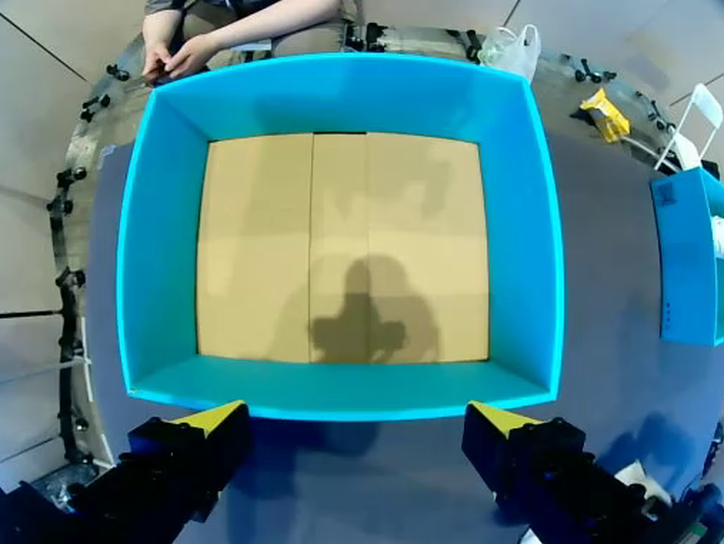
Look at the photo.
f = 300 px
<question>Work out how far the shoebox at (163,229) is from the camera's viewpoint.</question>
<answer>It's 26.4 cm away.</answer>
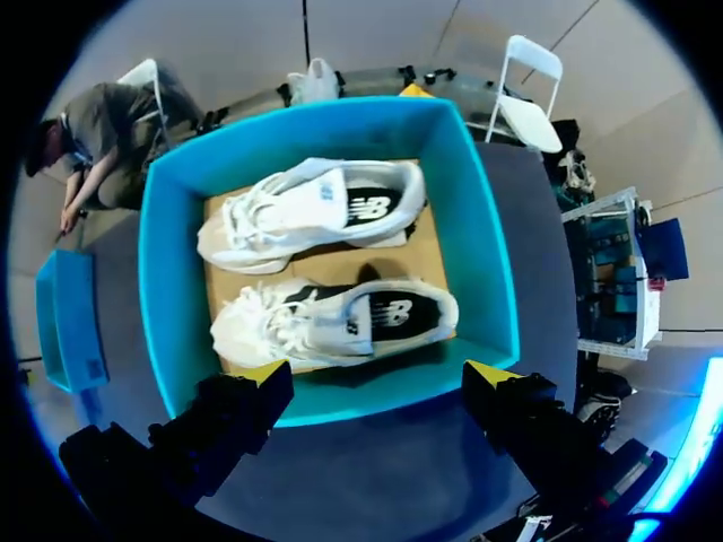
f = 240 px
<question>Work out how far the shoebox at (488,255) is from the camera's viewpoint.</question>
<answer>It's 22.6 cm away.</answer>
